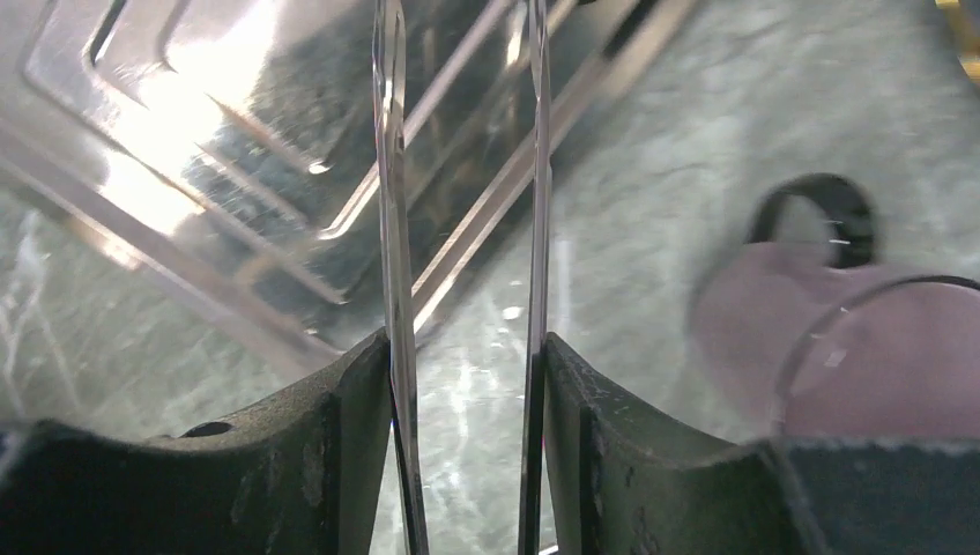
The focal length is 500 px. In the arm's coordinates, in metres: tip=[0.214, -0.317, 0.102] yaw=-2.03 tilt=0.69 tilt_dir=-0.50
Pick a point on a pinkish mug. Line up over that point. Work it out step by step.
Pinkish mug: pixel (880, 359)
Where the gripper would land: (471, 277)
Gap right in the picture ≈ 0.181 m
Gap up in the picture ≈ -0.029 m
Picture right, in the arm's axes = (cos(yaw), sin(yaw)) = (cos(-2.03), sin(-2.03)) = (-0.443, -0.896)
Picture up, in the arm's axes = (-sin(yaw), cos(yaw)) = (0.896, -0.443)
Move = gap right · picture right + gap up · picture up = 0.181 · (-0.443, -0.896) + (-0.029) · (0.896, -0.443) = (-0.106, -0.149) m
New position = tip + move = (0.214, -0.317) + (-0.106, -0.149) = (0.108, -0.466) m
Distance to move = √((-0.106)² + (-0.149)²) = 0.183 m
Already lined up (within 0.02 m)? 0.183 ≥ 0.02, so no
